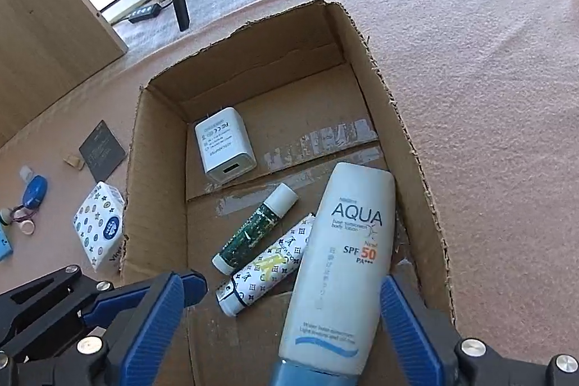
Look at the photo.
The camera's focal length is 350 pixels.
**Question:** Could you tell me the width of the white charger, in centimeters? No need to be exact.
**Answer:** 4

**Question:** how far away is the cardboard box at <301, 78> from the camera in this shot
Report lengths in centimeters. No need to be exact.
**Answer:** 27

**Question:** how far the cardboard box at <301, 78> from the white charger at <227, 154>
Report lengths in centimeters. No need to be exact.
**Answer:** 9

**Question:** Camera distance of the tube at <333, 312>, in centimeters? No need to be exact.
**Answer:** 16

